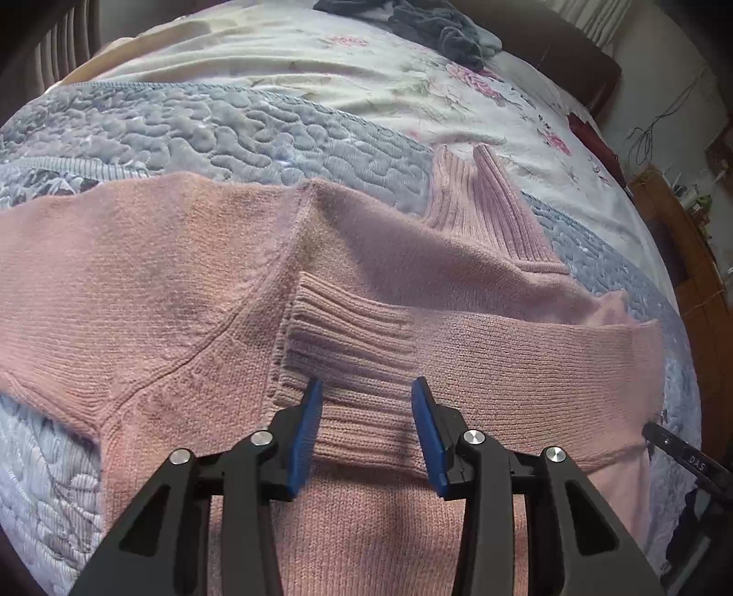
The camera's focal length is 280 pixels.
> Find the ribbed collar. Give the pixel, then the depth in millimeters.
(x=486, y=206), 237 millimetres
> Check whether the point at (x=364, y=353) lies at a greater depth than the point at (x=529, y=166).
No
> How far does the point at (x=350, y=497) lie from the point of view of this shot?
104 millimetres
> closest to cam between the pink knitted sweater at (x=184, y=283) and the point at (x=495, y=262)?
The pink knitted sweater at (x=184, y=283)
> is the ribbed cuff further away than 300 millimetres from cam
No
